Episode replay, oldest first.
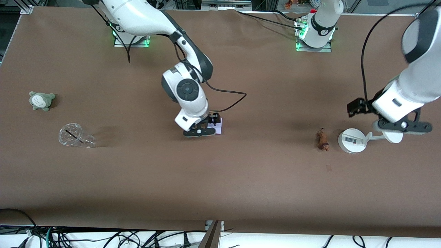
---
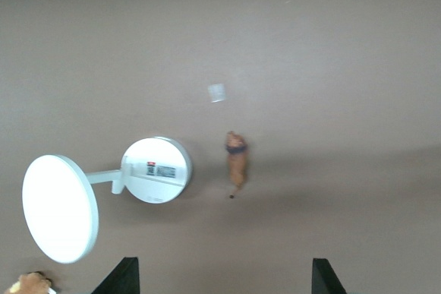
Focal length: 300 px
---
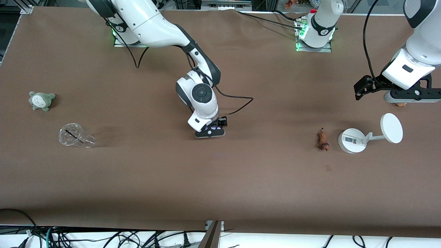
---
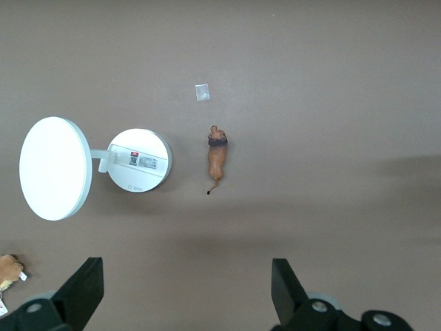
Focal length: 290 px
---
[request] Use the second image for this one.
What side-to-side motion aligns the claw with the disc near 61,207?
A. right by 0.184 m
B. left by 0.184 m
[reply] B
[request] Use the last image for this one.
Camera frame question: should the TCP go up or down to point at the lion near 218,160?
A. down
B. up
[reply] B
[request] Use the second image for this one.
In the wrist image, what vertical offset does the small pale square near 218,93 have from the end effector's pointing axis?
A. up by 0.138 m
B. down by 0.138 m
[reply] A
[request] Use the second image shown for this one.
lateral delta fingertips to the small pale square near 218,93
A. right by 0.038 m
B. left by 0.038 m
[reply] B
